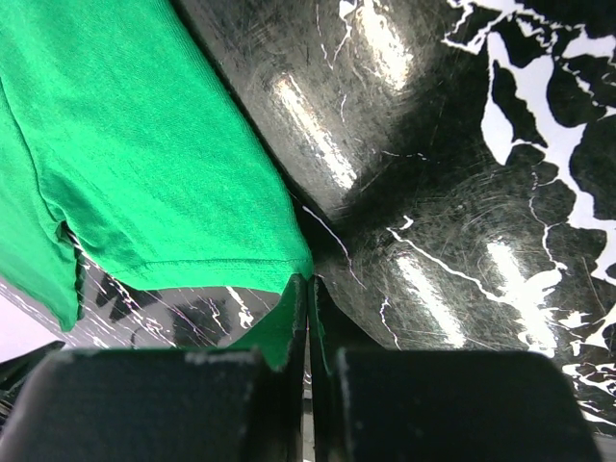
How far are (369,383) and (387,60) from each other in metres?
0.079

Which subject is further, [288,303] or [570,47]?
[288,303]

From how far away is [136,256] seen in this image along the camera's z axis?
225 millimetres

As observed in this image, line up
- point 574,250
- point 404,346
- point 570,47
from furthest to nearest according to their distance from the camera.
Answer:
1. point 404,346
2. point 574,250
3. point 570,47

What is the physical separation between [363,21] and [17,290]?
65.7 cm

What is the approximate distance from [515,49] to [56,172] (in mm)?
215

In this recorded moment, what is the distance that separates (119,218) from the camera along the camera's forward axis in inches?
8.15

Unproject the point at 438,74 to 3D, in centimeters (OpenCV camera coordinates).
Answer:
(2.9, -3.7, 8.5)

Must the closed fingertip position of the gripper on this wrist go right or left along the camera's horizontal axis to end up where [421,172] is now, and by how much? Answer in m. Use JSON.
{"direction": "right", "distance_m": 0.032}

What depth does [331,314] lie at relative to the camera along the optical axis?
102mm

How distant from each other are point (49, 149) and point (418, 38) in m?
0.187

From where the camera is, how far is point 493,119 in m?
0.086

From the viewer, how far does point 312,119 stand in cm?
10.9

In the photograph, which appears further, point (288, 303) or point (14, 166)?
point (14, 166)

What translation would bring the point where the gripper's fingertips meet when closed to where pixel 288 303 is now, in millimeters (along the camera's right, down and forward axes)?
(-5, 1, -38)

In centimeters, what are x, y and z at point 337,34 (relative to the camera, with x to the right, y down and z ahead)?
(0.6, -4.8, 8.9)

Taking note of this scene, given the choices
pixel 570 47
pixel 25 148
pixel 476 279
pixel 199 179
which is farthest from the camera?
pixel 25 148

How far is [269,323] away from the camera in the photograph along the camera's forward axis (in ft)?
0.315

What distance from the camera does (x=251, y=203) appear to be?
14.6 centimetres

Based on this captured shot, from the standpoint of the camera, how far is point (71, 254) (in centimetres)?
29.5

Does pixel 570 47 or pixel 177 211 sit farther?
pixel 177 211

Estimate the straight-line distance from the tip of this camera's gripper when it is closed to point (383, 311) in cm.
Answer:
3.6

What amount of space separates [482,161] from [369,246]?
5.3cm

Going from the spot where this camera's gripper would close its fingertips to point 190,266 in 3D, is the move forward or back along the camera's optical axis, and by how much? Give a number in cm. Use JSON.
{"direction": "forward", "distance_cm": 6.0}

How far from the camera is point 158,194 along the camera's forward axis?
0.173 meters

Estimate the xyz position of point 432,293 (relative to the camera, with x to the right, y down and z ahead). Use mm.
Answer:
(44, 21, 138)

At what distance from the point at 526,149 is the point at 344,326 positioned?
0.060 metres
